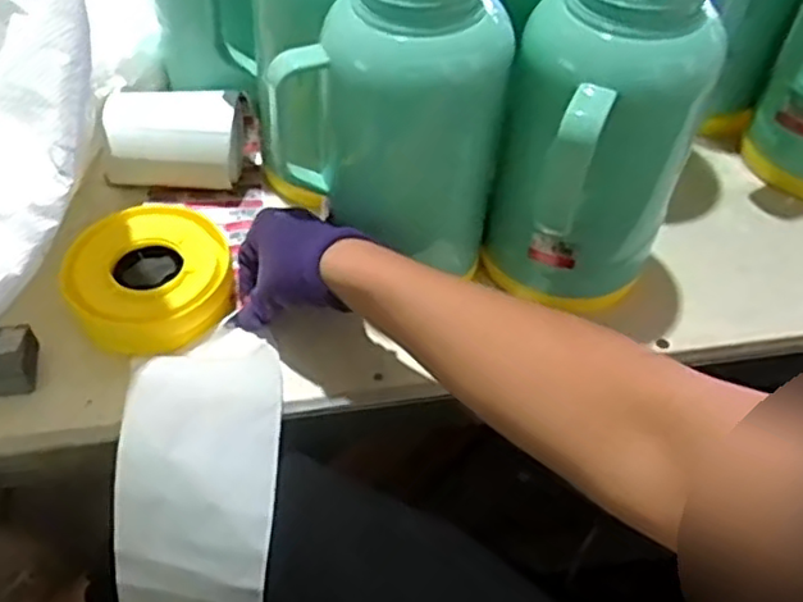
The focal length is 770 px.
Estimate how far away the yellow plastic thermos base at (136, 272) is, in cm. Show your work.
Opposite edges: (59, 280), (235, 280)
Actual size ≈ 14.2 cm
Size in the image = 235 − 59 = 176 px
Distance = focal length × actual size ÷ size in the image = 770 × 14.2 ÷ 176 = 62.1 cm
